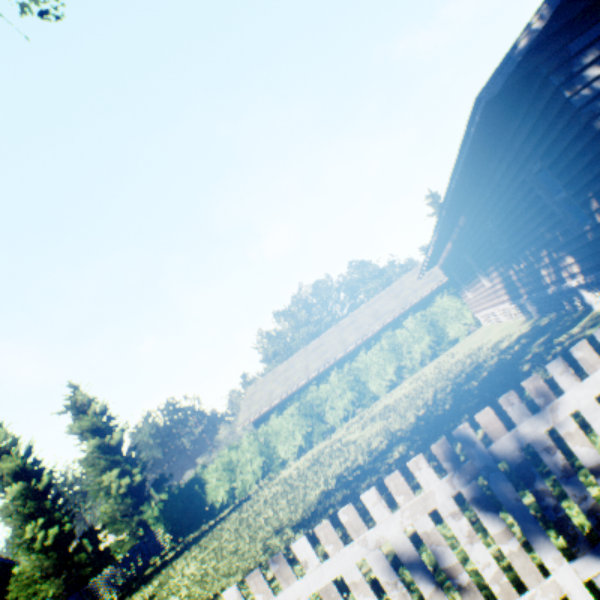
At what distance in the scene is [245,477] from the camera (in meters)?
29.5

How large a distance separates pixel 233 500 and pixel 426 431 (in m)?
23.9

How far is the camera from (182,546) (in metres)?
26.1

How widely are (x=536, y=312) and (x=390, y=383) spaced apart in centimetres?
1333

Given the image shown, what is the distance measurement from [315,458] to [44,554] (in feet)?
46.8

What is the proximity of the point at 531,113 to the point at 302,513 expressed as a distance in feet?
34.1

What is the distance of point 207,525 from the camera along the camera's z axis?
27.1 metres

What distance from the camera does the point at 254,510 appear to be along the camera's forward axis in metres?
19.6

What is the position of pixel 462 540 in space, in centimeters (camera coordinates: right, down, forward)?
(106, 153, 315)

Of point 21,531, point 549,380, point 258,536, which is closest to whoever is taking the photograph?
point 549,380

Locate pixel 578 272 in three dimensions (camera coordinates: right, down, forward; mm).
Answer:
(6417, -664, 10605)

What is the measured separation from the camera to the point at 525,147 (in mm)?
8976

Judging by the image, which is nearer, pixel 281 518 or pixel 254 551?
pixel 254 551

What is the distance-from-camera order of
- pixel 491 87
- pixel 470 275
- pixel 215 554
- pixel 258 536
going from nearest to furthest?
pixel 491 87 < pixel 258 536 < pixel 215 554 < pixel 470 275

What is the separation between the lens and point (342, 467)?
14398 mm

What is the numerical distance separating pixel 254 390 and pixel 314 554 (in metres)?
33.9

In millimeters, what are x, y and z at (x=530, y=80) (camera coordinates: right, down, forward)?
(3797, -3622, 7375)

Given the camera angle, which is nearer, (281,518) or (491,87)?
(491,87)

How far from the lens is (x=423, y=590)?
10.4 ft

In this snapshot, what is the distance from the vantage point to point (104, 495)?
31871mm

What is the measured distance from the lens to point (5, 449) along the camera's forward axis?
26537 millimetres

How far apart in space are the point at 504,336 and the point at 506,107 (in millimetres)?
10884

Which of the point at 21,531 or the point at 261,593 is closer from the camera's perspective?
the point at 261,593
